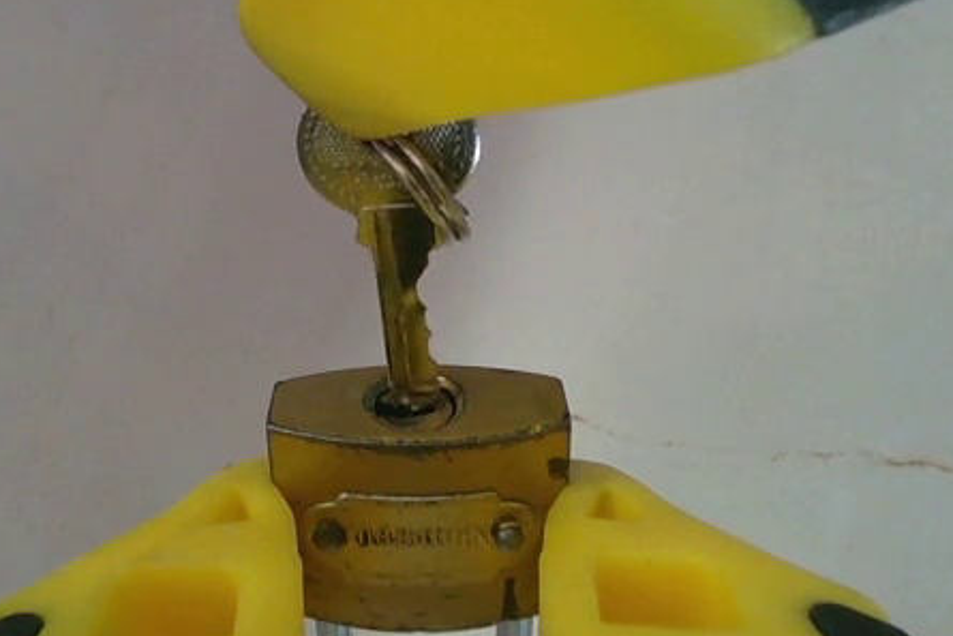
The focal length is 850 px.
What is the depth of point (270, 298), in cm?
25.4
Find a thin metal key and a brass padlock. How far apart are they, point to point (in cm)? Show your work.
Thin metal key: pixel (399, 183), depth: about 7.7 cm
Brass padlock: pixel (418, 508), depth: about 7.9 cm
Offset in the image plane: about 3.1 cm
Depth offset = 7.9 - 7.7 = 0.2 cm
Straight-line distance = sqrt(offset in the image plane^2 + depth offset^2) = sqrt(3.1^2 + 0.2^2) = 3.1 cm
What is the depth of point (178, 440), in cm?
24.2
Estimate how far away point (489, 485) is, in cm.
8.1
